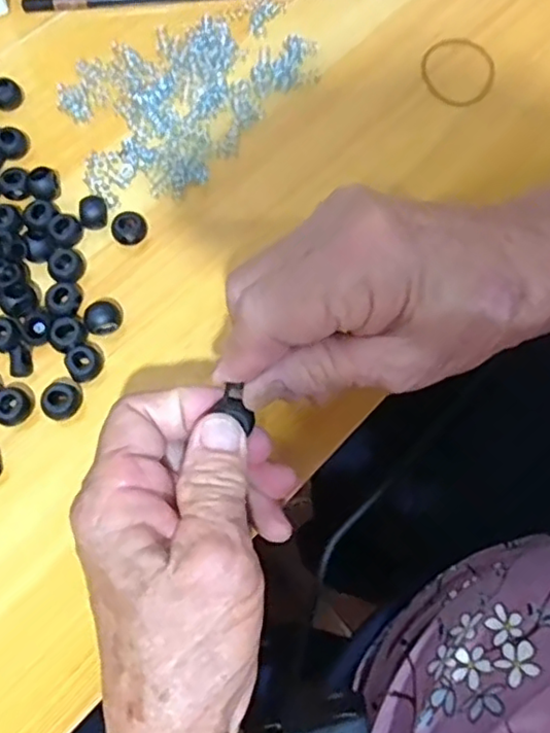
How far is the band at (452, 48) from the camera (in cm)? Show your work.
Endpoints: (420, 72), (495, 72)
True span ~ 4.5 cm
Apparent span = 495 - 420 = 75 px
Focal length ~ 650 px
Distance = focal length * true span / apparent span = 650 * 4.5 / 75 = 39.0 cm
